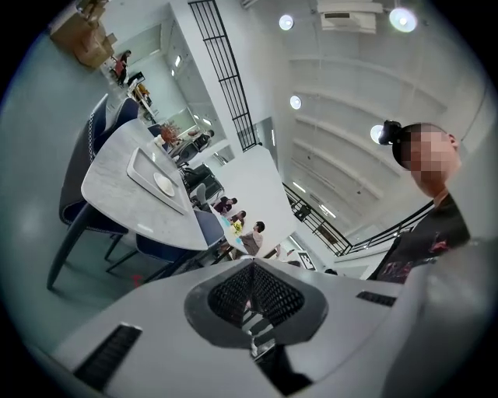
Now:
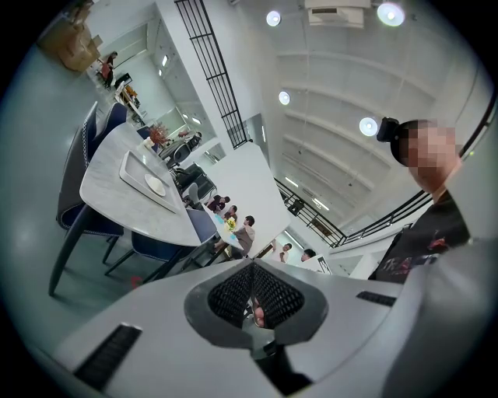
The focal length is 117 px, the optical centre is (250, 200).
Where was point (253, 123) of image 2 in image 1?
[263, 126]
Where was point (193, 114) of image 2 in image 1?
[204, 115]
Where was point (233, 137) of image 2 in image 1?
[242, 139]
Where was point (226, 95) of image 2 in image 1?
[237, 97]
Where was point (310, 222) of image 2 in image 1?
[316, 229]
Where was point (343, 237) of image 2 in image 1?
[349, 246]
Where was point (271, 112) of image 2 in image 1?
[282, 116]
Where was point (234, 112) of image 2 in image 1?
[245, 115]
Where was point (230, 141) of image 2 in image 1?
[240, 143]
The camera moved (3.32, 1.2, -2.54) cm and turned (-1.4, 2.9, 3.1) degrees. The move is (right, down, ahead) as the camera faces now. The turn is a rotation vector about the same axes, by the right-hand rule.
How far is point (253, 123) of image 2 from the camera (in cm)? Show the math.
In image 1: (263, 126)
Lens distortion: too large to triangulate
Estimated depth ≈ 500.1 cm
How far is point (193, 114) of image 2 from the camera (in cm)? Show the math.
In image 1: (204, 115)
Lens distortion: too large to triangulate
Estimated depth ≈ 423.5 cm
